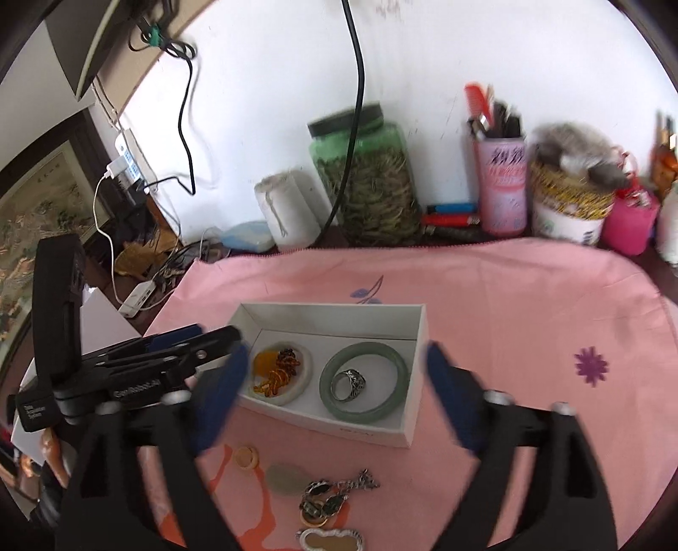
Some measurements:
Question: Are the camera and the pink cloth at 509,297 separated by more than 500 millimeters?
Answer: No.

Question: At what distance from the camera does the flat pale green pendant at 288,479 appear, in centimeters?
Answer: Approximately 15.0 centimeters.

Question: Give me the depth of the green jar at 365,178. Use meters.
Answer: Approximately 0.255 meters.

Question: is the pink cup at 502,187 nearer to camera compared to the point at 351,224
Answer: Yes.

